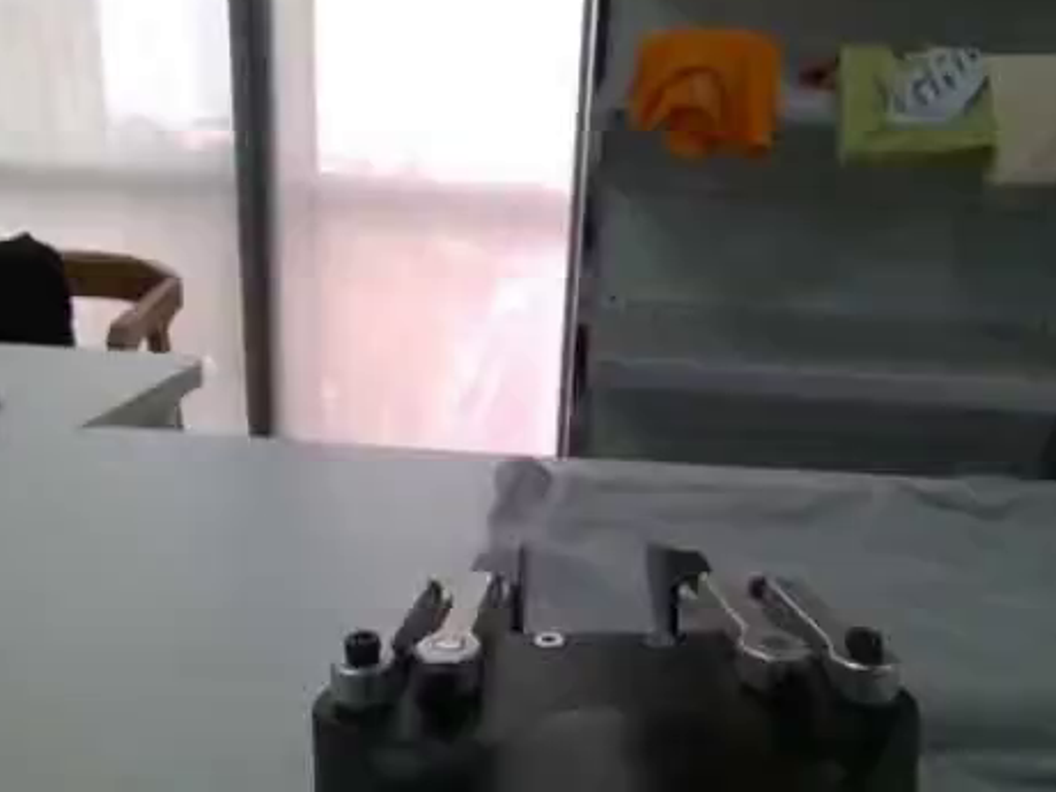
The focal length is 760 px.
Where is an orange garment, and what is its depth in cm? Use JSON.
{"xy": [708, 76], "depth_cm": 91.8}
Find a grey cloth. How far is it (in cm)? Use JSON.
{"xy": [983, 568], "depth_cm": 39.5}
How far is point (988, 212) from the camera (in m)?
1.329
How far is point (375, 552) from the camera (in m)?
0.385
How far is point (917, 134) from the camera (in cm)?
92.9
